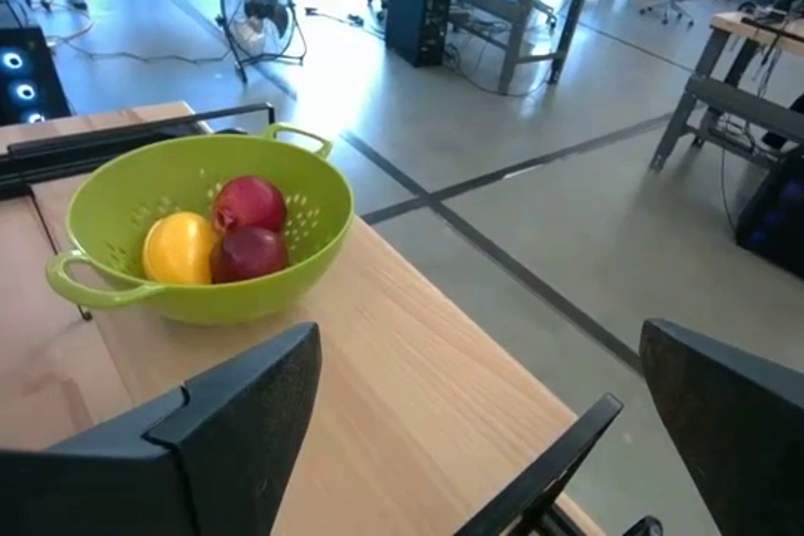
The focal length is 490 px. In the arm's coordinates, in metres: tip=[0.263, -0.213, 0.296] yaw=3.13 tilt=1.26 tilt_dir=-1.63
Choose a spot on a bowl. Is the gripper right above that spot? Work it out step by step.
Bowl: at (107, 224)
Spot straight below the gripper: below the image
Offset right in the image ≈ -0.196 m
Offset up in the image ≈ 0.159 m
Image right, in the arm's axes = (cos(yaw), sin(yaw)) = (cos(3.13), sin(3.13)) = (-1.000, 0.012)
Image up, in the arm's axes = (-sin(yaw), cos(yaw)) = (-0.012, -1.000)
Move = offset right × image right + offset up × image up = -0.196 × (-1.000, 0.012) + 0.159 × (-0.012, -1.000) = (0.194, -0.161) m
Target = tip + move = (0.263, -0.213) + (0.194, -0.161) = (0.457, -0.374) m
Length of the move = √(0.194² + (-0.161)²) = 0.252 m
Lined up (within 0.02 m)? 0.252 ≥ 0.02, so no
